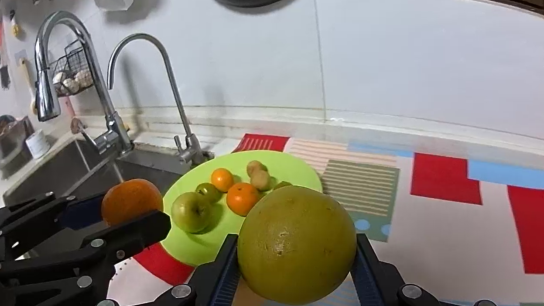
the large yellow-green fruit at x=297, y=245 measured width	4.6 centimetres.
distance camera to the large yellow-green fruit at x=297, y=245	8.9 centimetres.
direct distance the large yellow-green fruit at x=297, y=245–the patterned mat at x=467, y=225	27.5 centimetres.
